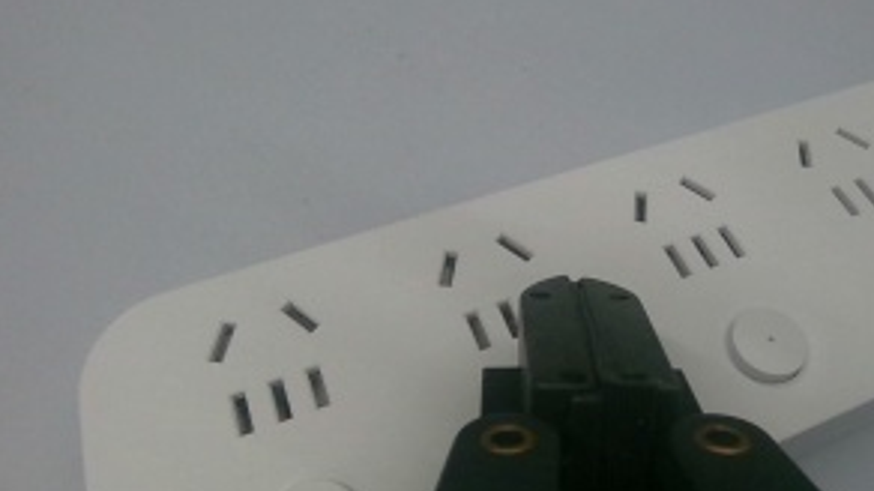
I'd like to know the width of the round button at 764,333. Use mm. 14 mm.
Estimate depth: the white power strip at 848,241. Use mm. 132 mm.
